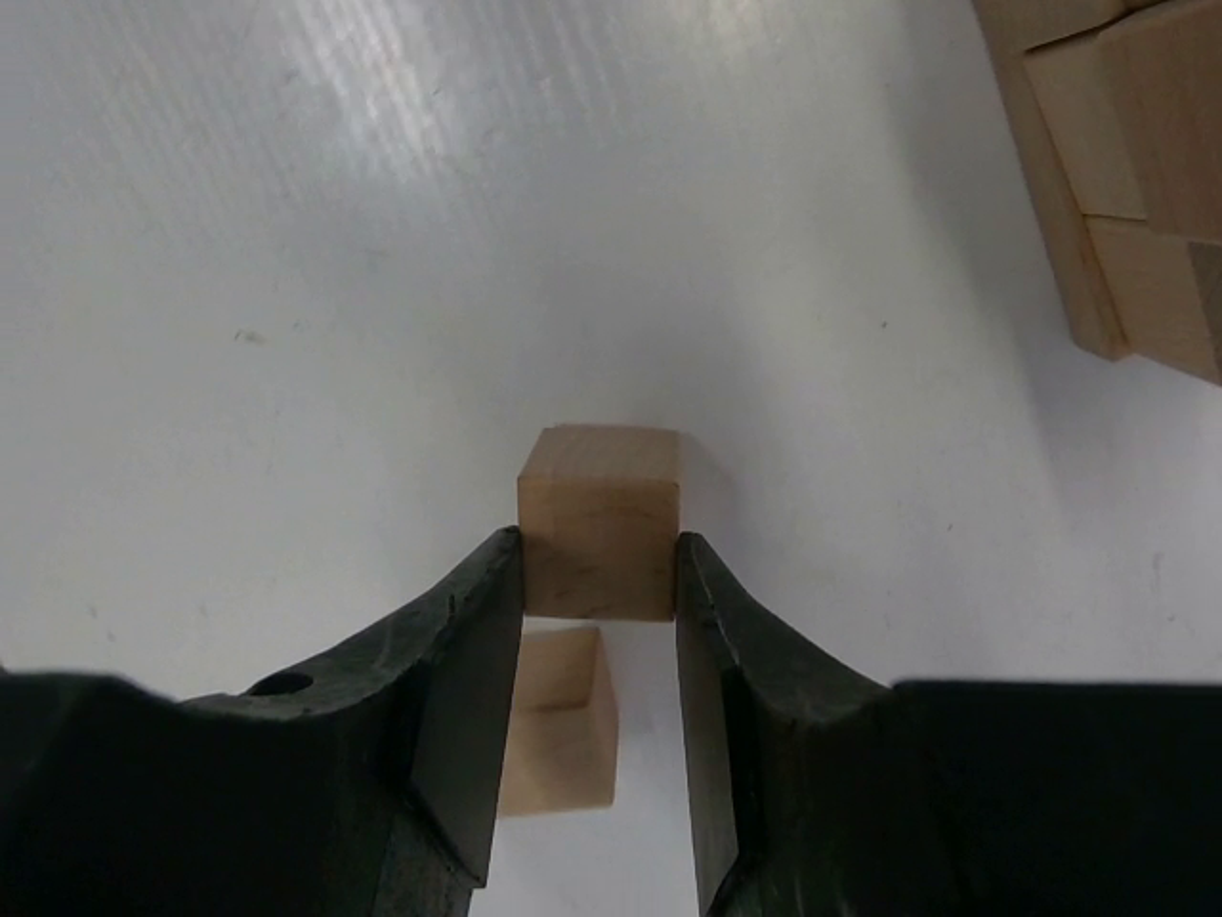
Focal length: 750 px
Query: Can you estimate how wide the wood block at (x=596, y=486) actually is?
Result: 1.2in
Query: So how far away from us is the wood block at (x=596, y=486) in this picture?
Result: 5.5in
